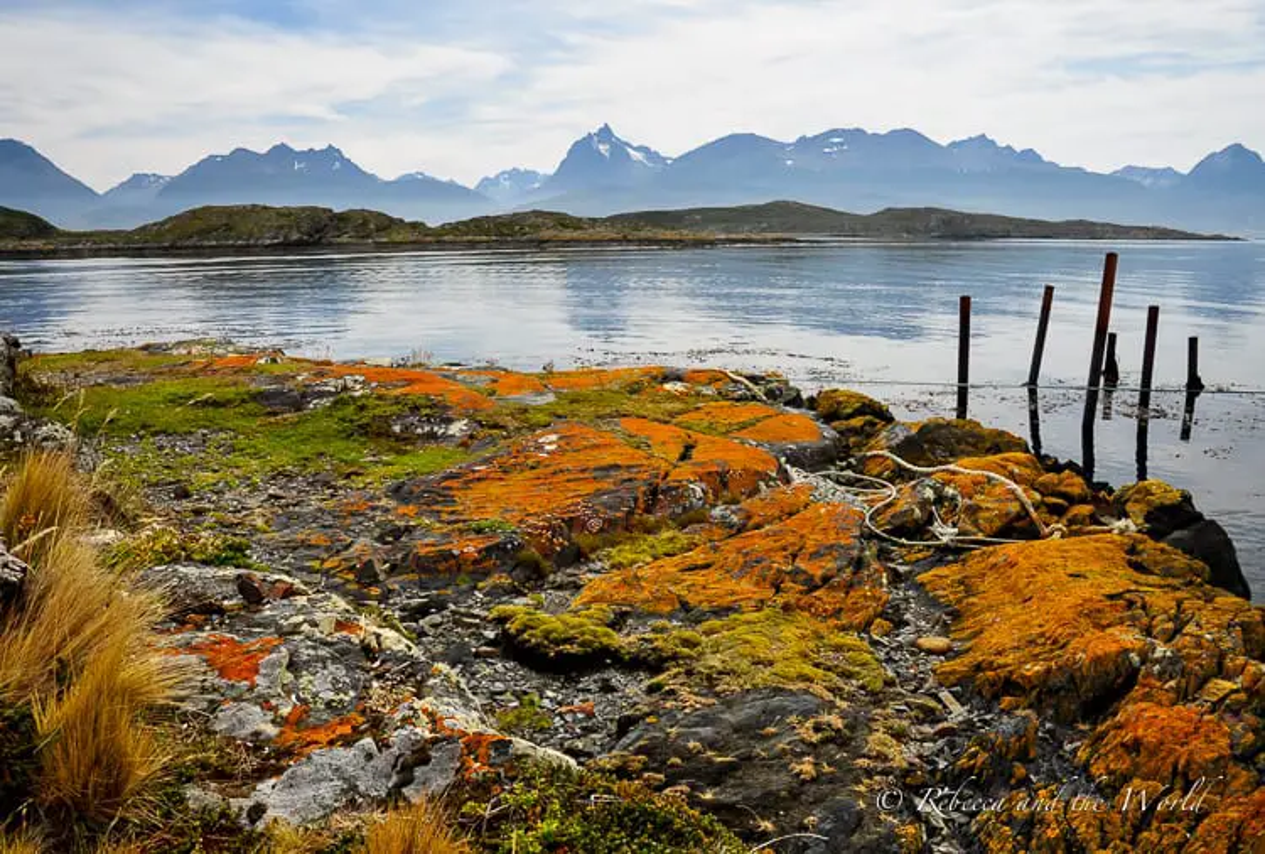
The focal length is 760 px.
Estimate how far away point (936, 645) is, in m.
7.324
